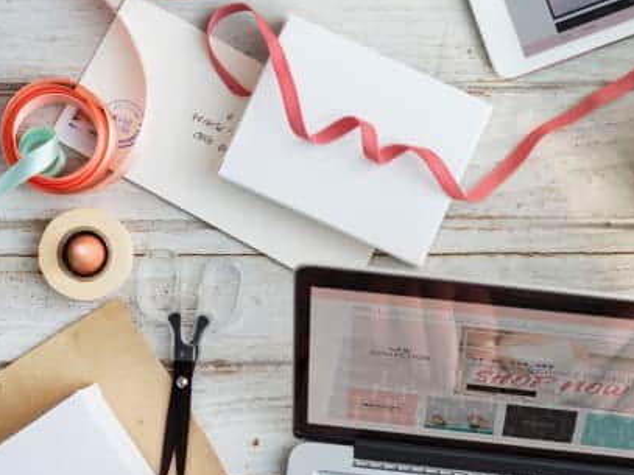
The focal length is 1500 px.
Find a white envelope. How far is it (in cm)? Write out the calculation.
Location: (200, 133)
Endpoints: (114, 22), (302, 263)
Size in the image = √((302 - 114)² + (263 - 22)²) = 306 px
Actual size ≈ 19.5 cm
Depth = focal length · actual size / size in the image = 1500 · 19.5 / 306 = 95.6 cm
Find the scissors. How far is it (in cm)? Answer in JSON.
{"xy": [207, 315], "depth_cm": 95.6}
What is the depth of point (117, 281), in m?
0.951
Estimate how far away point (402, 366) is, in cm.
87.9
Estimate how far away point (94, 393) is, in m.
0.937
